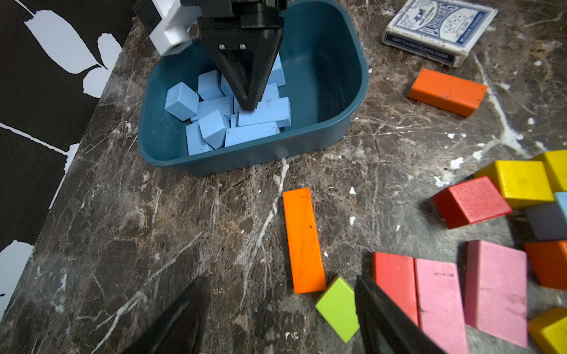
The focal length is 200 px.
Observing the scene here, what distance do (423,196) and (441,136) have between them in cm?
6.5

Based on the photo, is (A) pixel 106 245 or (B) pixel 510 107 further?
(A) pixel 106 245

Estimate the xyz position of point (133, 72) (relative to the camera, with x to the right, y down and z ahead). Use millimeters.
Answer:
(-278, -178, 381)

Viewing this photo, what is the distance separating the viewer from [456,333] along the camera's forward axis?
0.143 m

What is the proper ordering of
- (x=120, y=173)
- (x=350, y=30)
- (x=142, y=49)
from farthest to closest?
(x=142, y=49) > (x=120, y=173) > (x=350, y=30)

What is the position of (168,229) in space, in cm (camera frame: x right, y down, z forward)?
(-13.6, 6.8, 24.6)

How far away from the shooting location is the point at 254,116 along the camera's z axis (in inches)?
9.10

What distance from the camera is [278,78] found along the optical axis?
0.262 m

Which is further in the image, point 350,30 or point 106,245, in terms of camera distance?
point 106,245

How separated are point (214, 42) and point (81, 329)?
33.2 centimetres

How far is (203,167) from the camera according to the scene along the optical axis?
0.220 metres

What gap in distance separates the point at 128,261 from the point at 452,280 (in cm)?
33.3

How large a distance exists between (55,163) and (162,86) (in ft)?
0.844

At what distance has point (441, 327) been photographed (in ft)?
0.477

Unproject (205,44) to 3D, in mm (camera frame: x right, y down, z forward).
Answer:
(-66, -109, 182)

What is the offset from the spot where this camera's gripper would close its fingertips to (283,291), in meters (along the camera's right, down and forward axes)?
(0.005, 0.058, 0.097)

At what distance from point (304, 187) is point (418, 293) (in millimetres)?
128

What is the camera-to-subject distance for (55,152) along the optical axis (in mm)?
339

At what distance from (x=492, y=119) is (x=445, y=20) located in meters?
0.118

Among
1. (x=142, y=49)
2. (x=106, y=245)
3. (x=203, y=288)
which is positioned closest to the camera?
(x=203, y=288)

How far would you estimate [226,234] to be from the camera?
226 mm

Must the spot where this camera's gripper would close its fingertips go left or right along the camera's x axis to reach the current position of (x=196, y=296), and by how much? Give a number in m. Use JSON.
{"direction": "left", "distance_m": 0.033}

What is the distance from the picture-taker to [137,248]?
0.248 metres

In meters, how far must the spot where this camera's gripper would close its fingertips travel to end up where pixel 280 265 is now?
0.112

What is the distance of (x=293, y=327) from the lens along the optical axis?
0.181m

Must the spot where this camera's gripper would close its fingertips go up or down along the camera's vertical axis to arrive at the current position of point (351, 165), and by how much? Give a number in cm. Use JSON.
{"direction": "up", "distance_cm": 5.7}

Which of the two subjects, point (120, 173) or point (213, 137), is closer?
point (213, 137)
